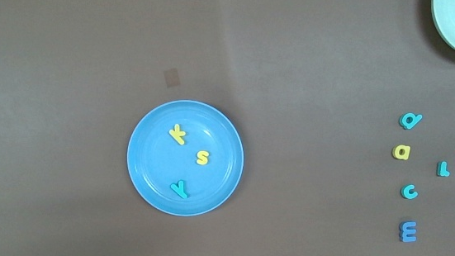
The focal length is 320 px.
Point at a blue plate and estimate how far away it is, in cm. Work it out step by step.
Position in the image: (186, 172)
Edge pixels: (127, 158), (243, 158)
Size in pixels = 243 - 127 = 116 px
True size ≈ 19.6 cm
Depth = focal length · true size / size in pixels = 320 · 19.6 / 116 = 54.1 cm
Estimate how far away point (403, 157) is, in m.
0.551
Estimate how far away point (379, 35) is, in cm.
53.3
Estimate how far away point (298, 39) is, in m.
0.537
